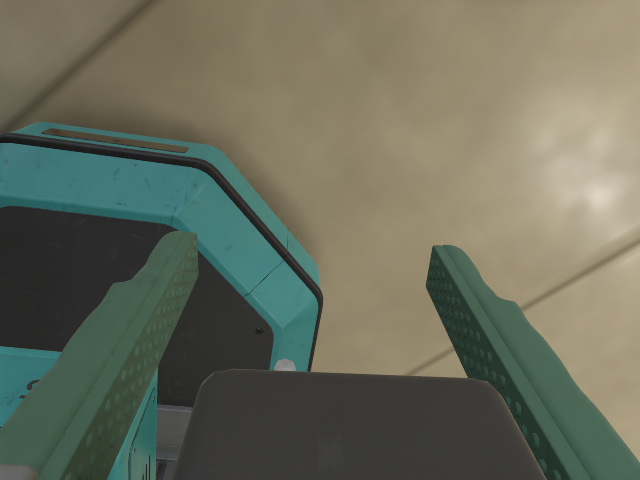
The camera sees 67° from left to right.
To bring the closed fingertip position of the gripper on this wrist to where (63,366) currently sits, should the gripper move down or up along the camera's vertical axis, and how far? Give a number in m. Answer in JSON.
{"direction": "down", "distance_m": 0.018}

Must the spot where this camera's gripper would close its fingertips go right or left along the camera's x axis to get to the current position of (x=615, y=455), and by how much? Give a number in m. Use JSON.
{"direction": "right", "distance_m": 0.053}

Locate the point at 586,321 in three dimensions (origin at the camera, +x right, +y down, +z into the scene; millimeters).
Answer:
(395, 121, 713)

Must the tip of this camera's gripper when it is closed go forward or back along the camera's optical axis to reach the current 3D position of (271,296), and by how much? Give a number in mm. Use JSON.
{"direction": "forward", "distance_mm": 329}

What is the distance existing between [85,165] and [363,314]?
411mm

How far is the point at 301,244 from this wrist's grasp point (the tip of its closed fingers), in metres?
0.470

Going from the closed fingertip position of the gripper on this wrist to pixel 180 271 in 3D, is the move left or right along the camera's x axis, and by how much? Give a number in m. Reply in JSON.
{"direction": "left", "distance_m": 0.039}

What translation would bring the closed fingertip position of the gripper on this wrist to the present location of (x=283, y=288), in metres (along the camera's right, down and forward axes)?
(-0.037, 0.044, 0.337)

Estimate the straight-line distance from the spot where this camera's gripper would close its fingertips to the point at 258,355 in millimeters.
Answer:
370

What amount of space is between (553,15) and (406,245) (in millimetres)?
315

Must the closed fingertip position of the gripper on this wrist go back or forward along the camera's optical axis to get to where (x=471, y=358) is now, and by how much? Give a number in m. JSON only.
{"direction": "back", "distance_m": 0.043}

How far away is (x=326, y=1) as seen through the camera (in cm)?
51.8

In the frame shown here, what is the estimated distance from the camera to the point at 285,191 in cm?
60.6

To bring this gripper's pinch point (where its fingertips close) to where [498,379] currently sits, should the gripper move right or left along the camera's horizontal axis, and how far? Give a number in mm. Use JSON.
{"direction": "right", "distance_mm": 42}

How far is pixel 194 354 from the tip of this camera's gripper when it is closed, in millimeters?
382

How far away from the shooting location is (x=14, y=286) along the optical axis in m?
0.465

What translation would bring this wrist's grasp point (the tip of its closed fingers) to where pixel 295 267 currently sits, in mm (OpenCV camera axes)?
(-25, 23, 351)

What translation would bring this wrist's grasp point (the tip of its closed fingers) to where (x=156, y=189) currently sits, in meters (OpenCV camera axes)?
(-0.151, -0.054, 0.282)

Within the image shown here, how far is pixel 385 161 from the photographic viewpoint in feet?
1.954

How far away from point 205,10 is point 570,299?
24.21 inches
